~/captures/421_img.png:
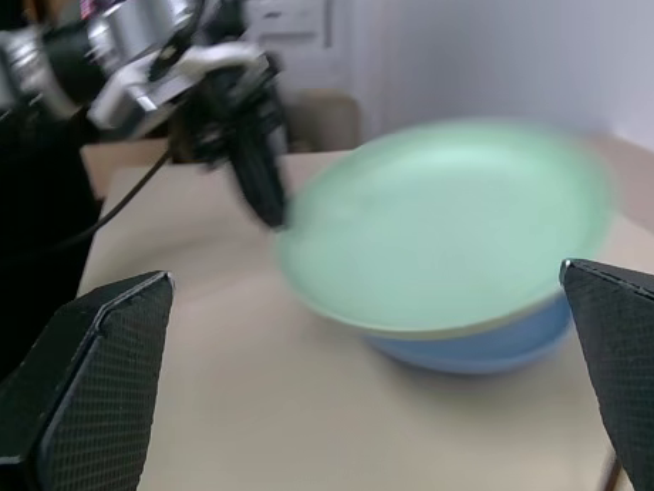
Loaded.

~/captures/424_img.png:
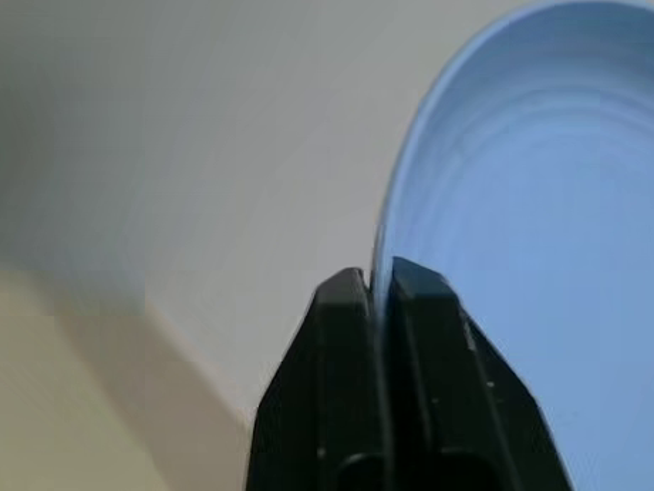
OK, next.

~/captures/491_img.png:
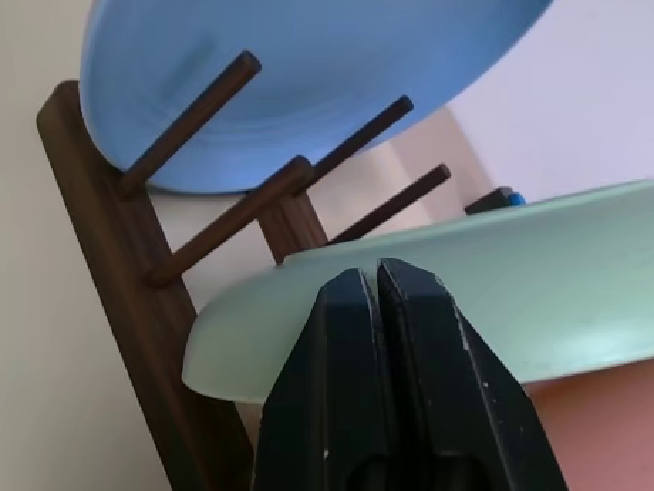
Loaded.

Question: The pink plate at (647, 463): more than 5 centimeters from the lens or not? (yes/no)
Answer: Yes.

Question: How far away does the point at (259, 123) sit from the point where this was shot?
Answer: Approximately 25.3 centimeters.

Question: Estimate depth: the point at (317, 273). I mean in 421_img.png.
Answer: 35.0 centimeters from the camera.

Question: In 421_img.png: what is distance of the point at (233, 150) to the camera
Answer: It's about 35.9 centimeters away.

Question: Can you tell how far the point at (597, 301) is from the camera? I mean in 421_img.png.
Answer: Maybe 9.1 centimeters.

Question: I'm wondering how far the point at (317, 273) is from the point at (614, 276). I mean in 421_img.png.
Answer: The distance is about 26.7 centimeters.

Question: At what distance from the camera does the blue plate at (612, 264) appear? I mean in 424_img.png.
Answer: Estimated at 14.0 centimeters.

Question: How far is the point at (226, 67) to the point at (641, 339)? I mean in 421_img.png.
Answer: roughly 30.5 centimeters

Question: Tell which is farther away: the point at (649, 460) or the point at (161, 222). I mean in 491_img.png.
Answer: The point at (161, 222), I'd say.

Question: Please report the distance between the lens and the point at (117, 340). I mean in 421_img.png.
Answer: Somewhere near 7.4 centimeters.

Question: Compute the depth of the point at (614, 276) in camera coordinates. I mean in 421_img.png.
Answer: The point at (614, 276) sits about 8.8 centimeters away.

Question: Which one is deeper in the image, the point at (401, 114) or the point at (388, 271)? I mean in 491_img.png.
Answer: The point at (401, 114), I'd say.

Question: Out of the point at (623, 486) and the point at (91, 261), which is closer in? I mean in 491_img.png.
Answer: Pretty sure it's the point at (623, 486).

